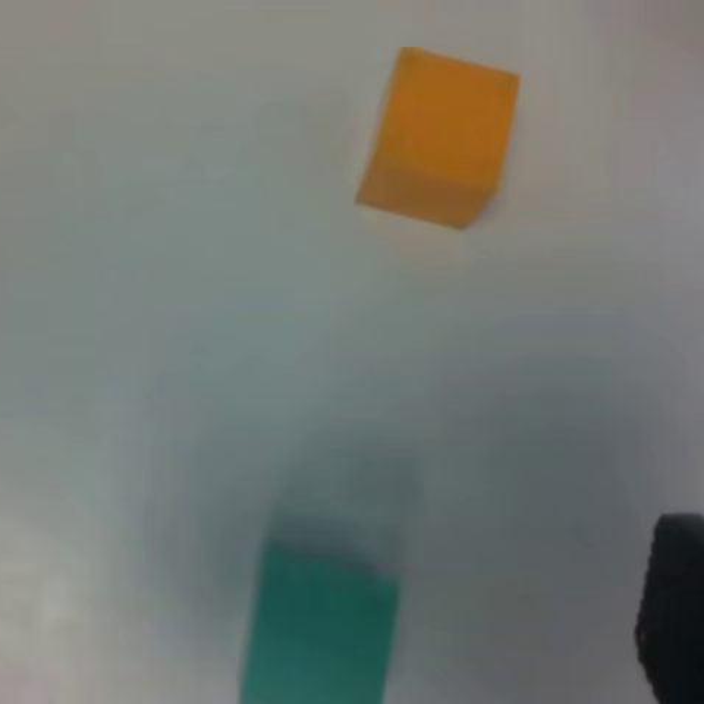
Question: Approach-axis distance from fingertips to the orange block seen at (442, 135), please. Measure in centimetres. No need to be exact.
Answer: 19 centimetres in the pointing direction.

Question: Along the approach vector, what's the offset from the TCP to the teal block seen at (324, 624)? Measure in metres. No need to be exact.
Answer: About 0.11 metres along the axis.

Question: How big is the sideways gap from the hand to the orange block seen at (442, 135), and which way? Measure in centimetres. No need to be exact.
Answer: Around 7 centimetres right.

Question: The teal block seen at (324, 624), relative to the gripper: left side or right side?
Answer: Going by the photo, right.

